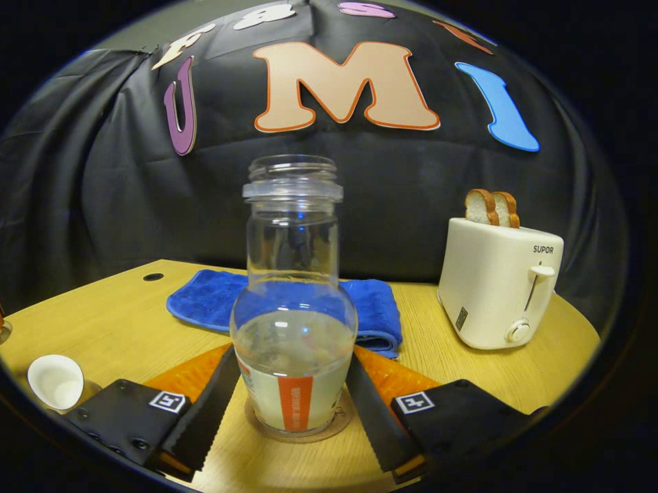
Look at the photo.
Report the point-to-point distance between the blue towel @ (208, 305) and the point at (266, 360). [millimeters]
About 241 millimetres.

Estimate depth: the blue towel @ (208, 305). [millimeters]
Its depth is about 266 millimetres.

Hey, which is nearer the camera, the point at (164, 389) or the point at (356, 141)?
I'd say the point at (164, 389).

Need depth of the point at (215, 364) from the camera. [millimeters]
Looks like 93 millimetres.

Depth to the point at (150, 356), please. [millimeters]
The depth is 157 millimetres.

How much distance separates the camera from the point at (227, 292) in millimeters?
About 305 millimetres from the camera.

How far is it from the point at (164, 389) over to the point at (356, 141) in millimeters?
Best guess: 430 millimetres.

